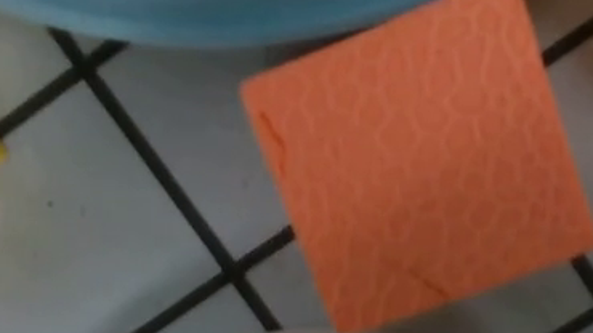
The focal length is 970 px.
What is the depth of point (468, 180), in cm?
14.1
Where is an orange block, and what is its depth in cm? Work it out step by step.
Location: (422, 148)
Edges: (288, 212), (557, 108)
Span in the image = √((557 − 288)² + (212 − 108)²) = 288 px
Actual span ≈ 4.1 cm
Depth = focal length × actual span ÷ span in the image = 970 × 4.1 ÷ 288 = 13.8 cm
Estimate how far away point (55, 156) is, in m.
0.18
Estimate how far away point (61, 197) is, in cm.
18.4
